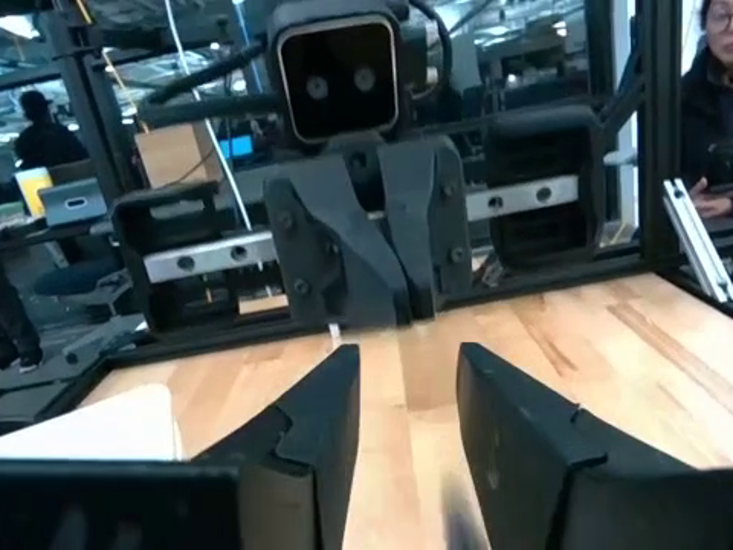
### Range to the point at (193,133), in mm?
1211

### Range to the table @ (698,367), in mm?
420

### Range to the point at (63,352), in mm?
2958

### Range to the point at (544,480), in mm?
65

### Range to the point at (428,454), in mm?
381

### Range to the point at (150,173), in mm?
1217

